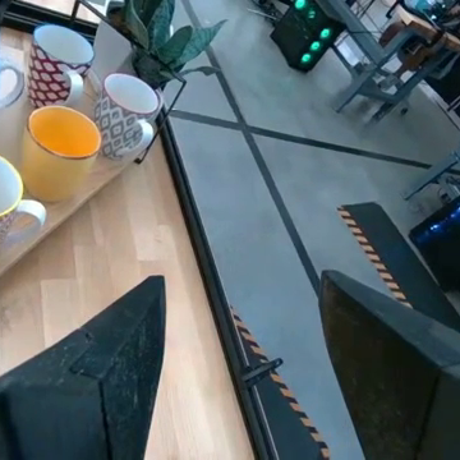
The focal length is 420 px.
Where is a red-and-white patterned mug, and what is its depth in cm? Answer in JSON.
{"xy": [60, 59], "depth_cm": 54.3}
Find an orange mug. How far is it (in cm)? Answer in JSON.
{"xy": [63, 138], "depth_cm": 49.1}
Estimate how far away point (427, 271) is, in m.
2.45
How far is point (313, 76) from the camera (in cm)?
333.8
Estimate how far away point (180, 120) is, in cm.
219.3
